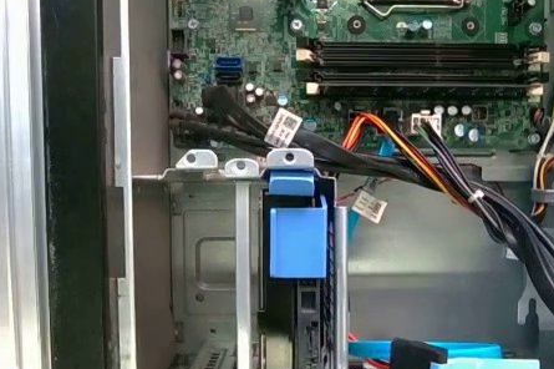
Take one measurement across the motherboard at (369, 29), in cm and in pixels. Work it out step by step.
True size ≈ 24.0 cm
Endpoints: (171, 29), (543, 29)
Size in pixels = 543 - 171 = 372 px
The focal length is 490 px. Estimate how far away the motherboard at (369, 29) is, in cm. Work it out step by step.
Depth = focal length · true size / size in pixels = 490 · 24.0 / 372 = 31.6 cm
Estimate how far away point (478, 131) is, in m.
0.32
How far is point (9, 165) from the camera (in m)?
0.33
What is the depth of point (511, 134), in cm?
32.6
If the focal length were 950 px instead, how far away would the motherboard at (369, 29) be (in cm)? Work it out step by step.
Depth = focal length · true size / size in pixels = 950 · 24.0 / 372 = 61.3 cm
